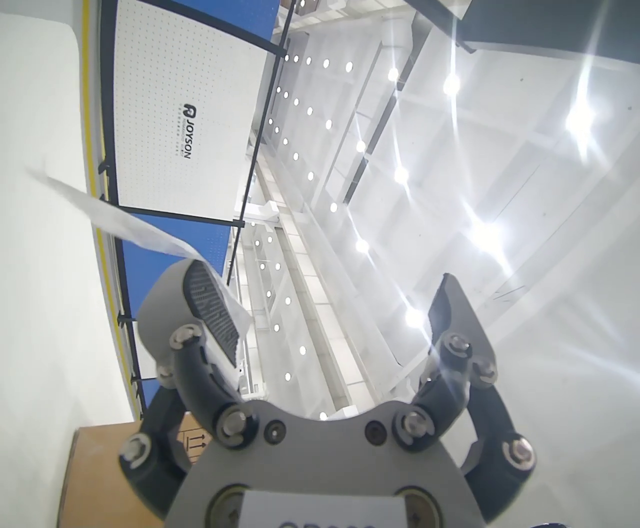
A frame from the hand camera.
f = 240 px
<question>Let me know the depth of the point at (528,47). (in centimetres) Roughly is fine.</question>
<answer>24 centimetres.</answer>
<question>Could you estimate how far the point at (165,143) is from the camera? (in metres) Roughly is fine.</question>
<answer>1.79 metres.</answer>
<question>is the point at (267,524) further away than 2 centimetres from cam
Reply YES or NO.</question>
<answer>YES.</answer>
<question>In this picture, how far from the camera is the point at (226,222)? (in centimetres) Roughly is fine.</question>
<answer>239 centimetres.</answer>
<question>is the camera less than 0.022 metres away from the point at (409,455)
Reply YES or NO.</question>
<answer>NO.</answer>
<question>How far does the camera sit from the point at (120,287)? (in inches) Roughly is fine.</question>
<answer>97 inches.</answer>
